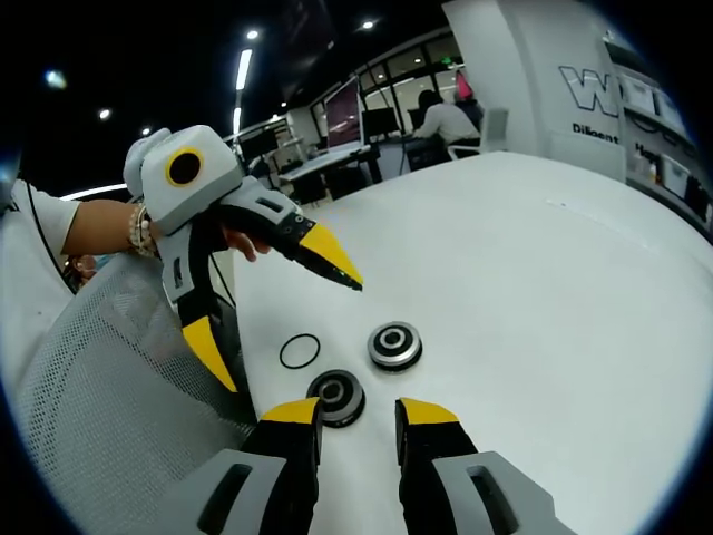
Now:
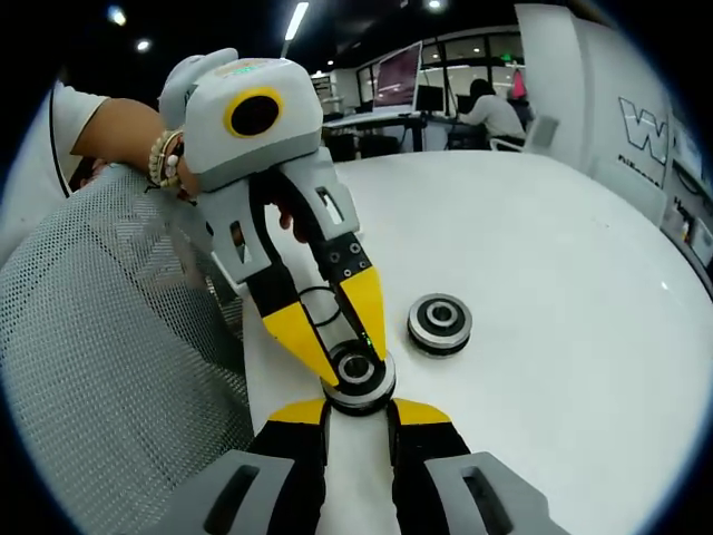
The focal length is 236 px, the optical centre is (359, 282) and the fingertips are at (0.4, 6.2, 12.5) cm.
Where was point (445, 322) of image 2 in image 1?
[396, 344]
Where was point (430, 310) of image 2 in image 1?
[383, 338]
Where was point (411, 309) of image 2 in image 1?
[369, 339]
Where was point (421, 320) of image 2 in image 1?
[377, 347]
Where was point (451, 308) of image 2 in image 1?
[400, 332]
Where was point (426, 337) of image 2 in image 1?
[383, 359]
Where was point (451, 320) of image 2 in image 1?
[401, 342]
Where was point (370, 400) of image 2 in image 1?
[344, 414]
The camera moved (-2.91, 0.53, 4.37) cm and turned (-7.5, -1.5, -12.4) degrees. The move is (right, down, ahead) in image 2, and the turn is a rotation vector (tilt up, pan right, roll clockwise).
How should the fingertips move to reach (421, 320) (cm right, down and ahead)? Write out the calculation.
Match in image 1: (377, 347)
Lens distortion: small
Corrected for the turn = (377, 347) rotated by (7.5, 1.5, 12.4) degrees = (372, 318)
Disparity in x = 372 - 421 = -49 px
Pixels from centre = 372 - 359 = 13 px
Depth = (focal length * move right - pixels from centre * move ahead) / disparity = (236 * (-2.91) - 13 * 4.37) / (-49) = (-686.76 - 56.81) / (-49) = -743.57 / (-49) = 15.2 cm
Right of the camera = (x - centre x) * depth / focal length = (421 - 359) * 15.2 / 236 = 4.0 cm
Down from the camera = (y - centre y) * depth / focal length = (320 - 282) * 15.2 / 236 = 2.4 cm
Offset = (right, down, depth) - fingertips = (4.0, 2.4, 15.2) - (0.4, 6.2, 12.5) = (3.6, -3.8, 2.7) cm
If I closed now, would that point be between the fingertips? no
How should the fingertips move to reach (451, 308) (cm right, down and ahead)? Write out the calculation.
Match in image 1: (400, 332)
Lens distortion: too large to triangulate
Estimated depth ~ 14.3 cm
Right of the camera ~ 5.9 cm
Down from the camera ~ 1.6 cm
Offset = (right, down, depth) - fingertips = (5.9, 1.6, 14.3) - (0.4, 6.2, 12.5) = (5.5, -4.6, 1.8) cm
If I closed now, would that point be between the fingertips? no
